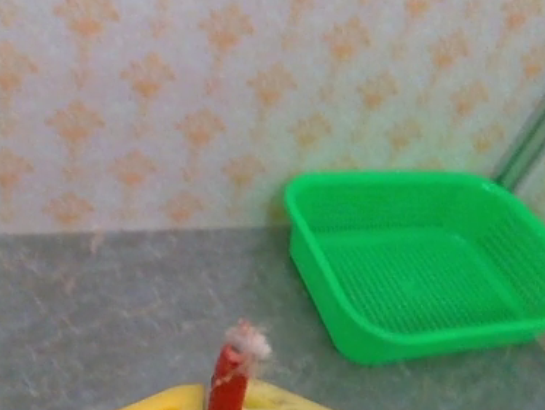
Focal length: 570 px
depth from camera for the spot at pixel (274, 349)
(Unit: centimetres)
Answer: It's about 65 centimetres away.
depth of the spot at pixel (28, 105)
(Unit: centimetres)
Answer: The camera is 56 centimetres from the spot at pixel (28, 105).
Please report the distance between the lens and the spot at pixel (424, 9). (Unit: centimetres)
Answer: It's about 65 centimetres away.
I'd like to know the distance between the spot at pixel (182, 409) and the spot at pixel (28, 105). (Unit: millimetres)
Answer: It's about 552 millimetres.
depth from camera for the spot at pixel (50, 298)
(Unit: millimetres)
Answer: It's about 610 millimetres away.
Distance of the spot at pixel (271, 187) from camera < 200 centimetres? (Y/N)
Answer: Y
